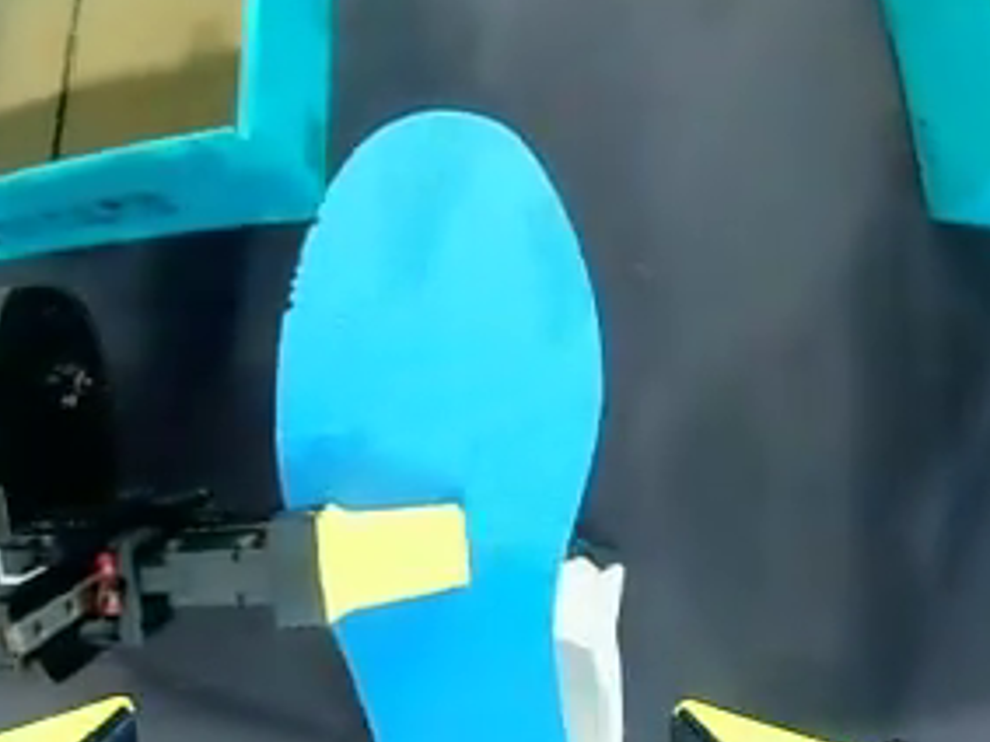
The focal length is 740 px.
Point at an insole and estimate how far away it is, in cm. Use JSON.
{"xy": [442, 362], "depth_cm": 19.4}
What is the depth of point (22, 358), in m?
0.180
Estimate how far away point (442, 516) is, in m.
0.190
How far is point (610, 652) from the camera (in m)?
0.358
